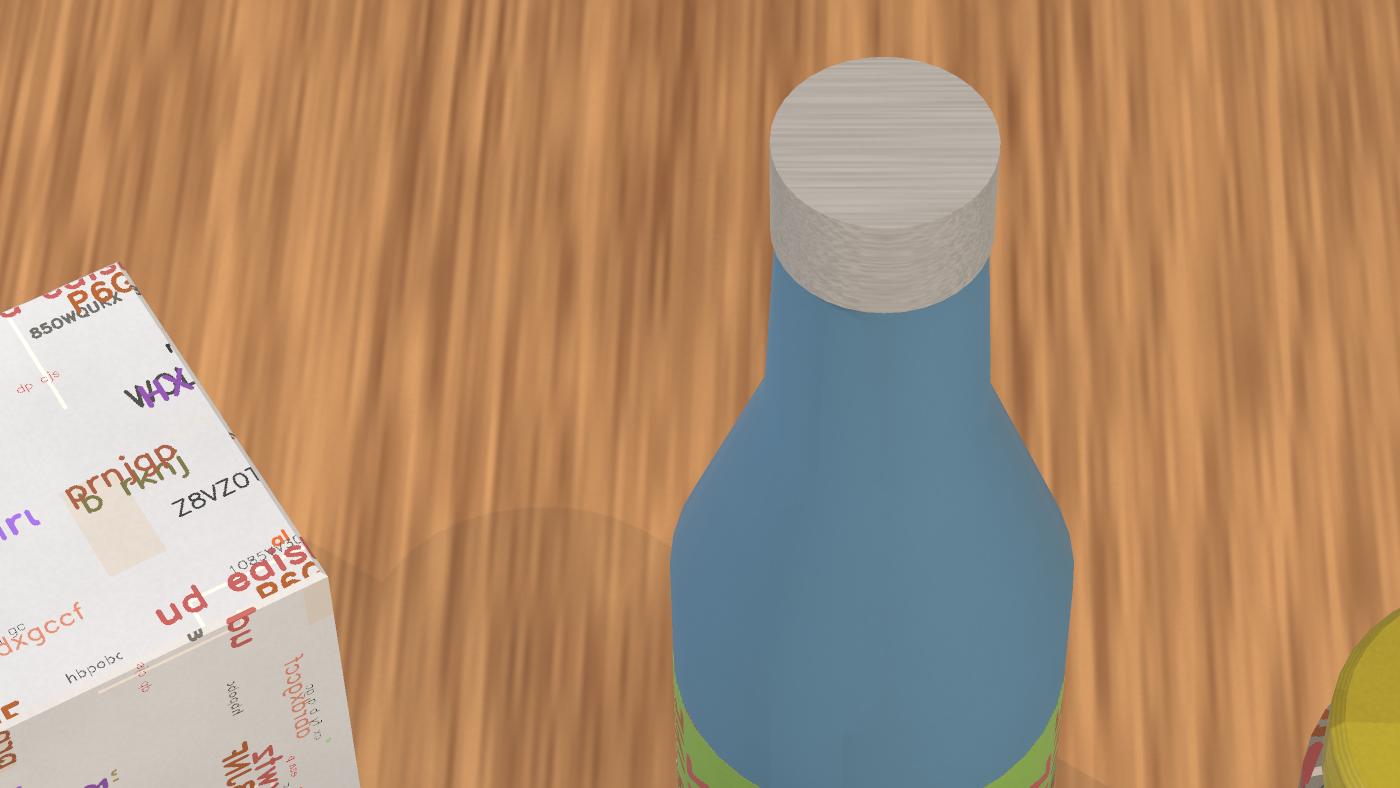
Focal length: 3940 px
The point at (1341, 180) is at a depth of 81 cm.
The depth of the bottle at (874, 478) is 54 cm.
The picture puts the point at (285, 754) at a depth of 59 cm.
Along the camera's viewing axis, the point at (678, 751) is 61 cm out.
The real-world distance between the point at (938, 651) and the bottle at (874, 478) is approximately 3 cm.
From the look of it, the point at (1342, 358) is 78 cm from the camera.
From where the picture was taken, the point at (59, 753) is about 56 cm away.
The distance between the lens and the point at (263, 774) is 59 cm.
